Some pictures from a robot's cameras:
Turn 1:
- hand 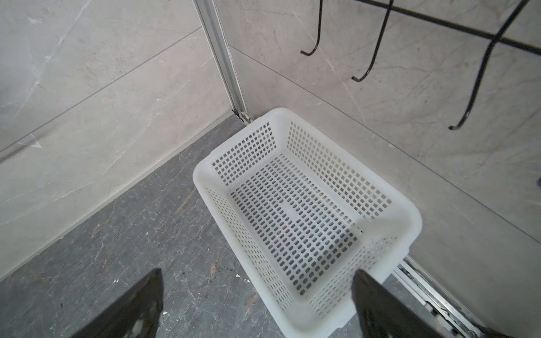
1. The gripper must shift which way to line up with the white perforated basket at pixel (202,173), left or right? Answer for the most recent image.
left
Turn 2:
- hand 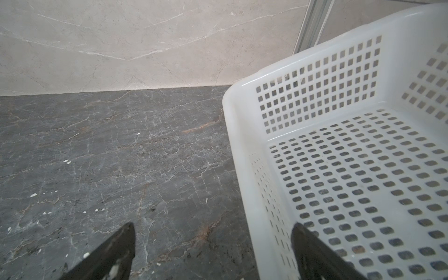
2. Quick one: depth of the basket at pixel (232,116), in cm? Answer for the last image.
18.3 centimetres
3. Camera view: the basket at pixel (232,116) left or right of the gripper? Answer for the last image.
right
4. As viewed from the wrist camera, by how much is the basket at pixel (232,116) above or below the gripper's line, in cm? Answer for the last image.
2.8 centimetres up
